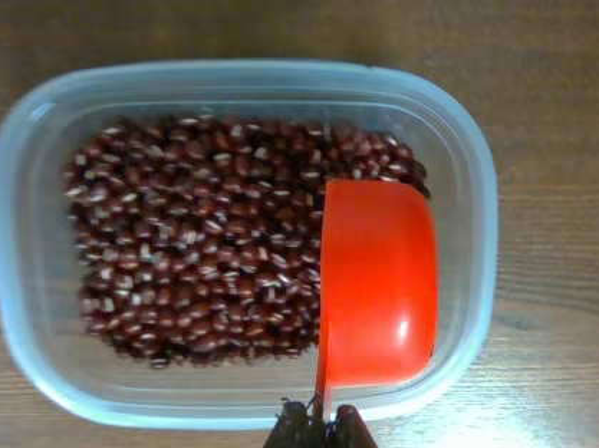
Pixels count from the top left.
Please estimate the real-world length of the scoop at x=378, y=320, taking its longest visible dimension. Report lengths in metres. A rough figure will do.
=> around 0.06 metres
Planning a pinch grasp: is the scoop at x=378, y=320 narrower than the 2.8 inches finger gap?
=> yes
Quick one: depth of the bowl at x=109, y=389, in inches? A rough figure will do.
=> around 6 inches
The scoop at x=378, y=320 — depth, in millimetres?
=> around 118 millimetres
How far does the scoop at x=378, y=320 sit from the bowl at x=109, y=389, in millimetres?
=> around 102 millimetres
